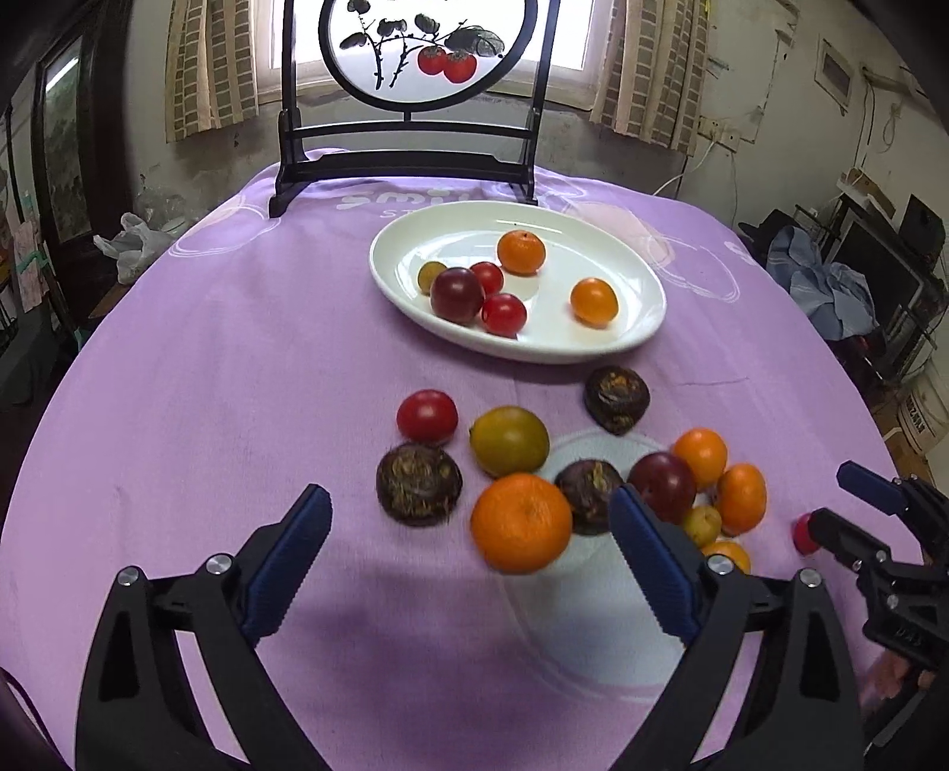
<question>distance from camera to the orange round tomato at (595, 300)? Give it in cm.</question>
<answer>26.2 cm.</answer>
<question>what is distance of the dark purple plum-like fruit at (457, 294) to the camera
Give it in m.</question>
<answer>0.238 m.</answer>
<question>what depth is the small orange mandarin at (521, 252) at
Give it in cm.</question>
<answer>30.3 cm.</answer>
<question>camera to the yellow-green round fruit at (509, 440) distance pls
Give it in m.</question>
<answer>0.177 m.</answer>
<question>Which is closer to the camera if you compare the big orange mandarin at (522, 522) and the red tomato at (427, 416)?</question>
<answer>The big orange mandarin.</answer>
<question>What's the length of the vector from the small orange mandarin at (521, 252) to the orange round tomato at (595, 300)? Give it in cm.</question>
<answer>8.4 cm.</answer>
